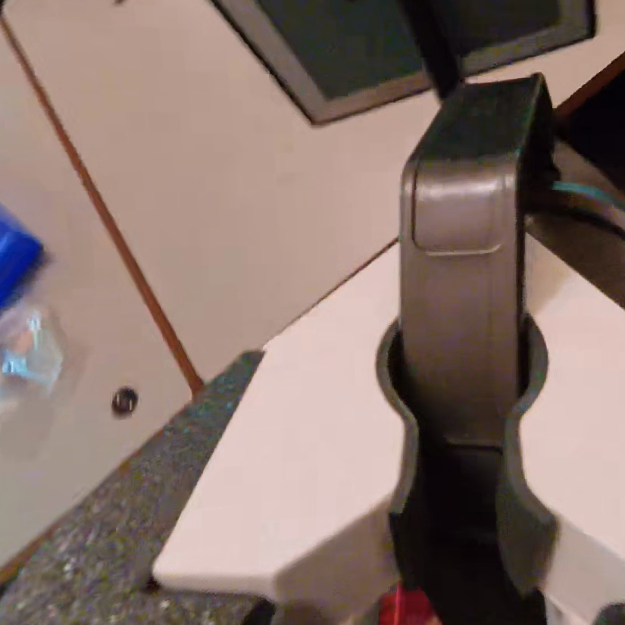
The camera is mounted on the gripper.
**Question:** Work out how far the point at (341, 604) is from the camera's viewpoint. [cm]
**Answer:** 7.1 cm

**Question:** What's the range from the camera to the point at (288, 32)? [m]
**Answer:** 0.442 m

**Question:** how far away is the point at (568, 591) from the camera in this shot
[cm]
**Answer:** 6.7 cm

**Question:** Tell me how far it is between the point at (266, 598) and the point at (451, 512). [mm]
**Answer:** 42 mm

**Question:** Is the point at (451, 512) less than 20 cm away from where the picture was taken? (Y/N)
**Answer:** Y

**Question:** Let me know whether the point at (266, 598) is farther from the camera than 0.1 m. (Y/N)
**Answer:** N

